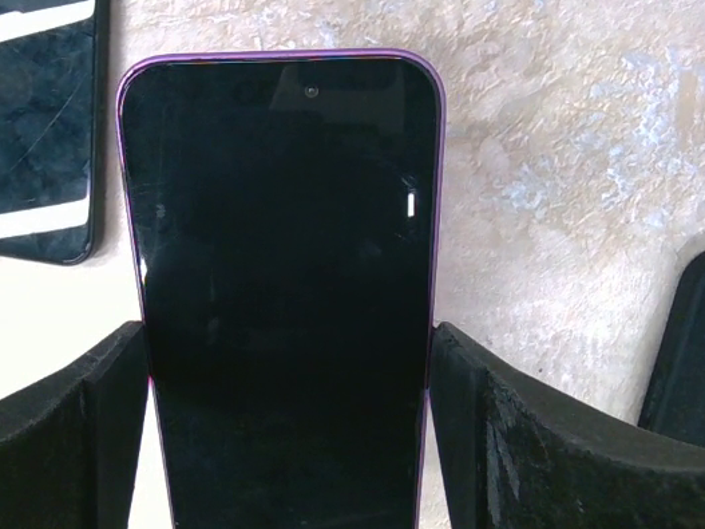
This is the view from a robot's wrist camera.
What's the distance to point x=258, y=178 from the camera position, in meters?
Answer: 0.126 m
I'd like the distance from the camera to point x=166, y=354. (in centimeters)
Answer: 13.9 cm
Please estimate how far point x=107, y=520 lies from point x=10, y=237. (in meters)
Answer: 0.140 m
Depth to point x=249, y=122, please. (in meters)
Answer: 0.122 m
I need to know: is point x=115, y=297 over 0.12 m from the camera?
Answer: Yep
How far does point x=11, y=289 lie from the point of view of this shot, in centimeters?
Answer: 21.8 cm
